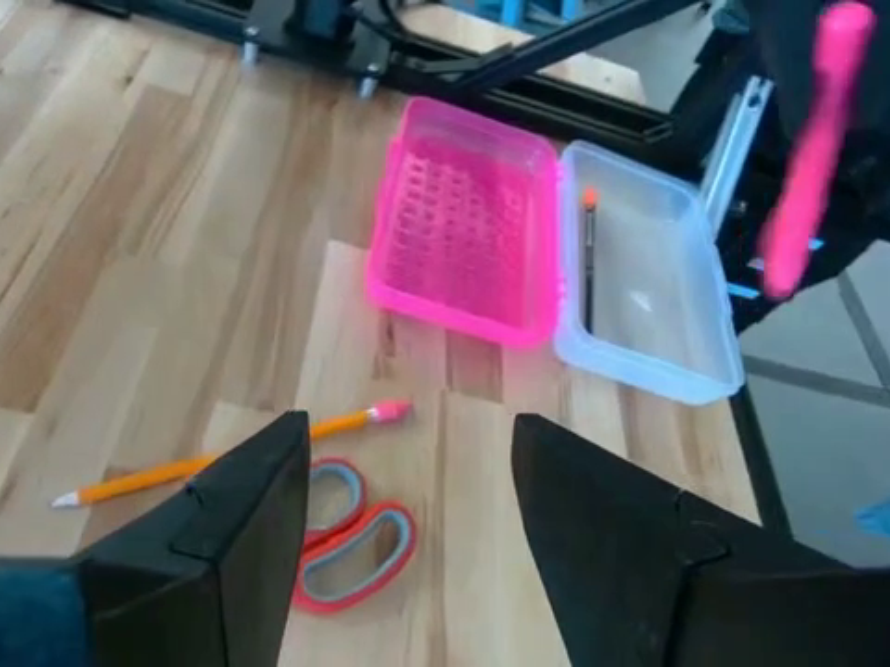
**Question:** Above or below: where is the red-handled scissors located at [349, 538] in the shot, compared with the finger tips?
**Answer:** The red-handled scissors located at [349, 538] appears below the finger tips in the shot.

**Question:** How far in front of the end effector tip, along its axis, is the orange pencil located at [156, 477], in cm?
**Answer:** The orange pencil located at [156, 477]: 17.2 cm.

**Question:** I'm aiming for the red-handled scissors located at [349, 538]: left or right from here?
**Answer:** Hmm, left.

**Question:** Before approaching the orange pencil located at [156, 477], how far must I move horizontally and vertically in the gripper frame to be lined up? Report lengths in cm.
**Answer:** To center the orange pencil located at [156, 477] on the tool axis, the gripper moves 12.1 cm left and 11.9 cm down.

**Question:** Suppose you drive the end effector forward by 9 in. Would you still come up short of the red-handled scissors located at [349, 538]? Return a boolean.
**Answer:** False

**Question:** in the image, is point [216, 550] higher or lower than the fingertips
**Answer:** Point [216, 550] is lower in the image.

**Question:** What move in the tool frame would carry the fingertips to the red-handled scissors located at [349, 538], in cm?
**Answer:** It's 2.0 cm left, 14.9 cm down and 16.2 cm forward in the gripper's frame.

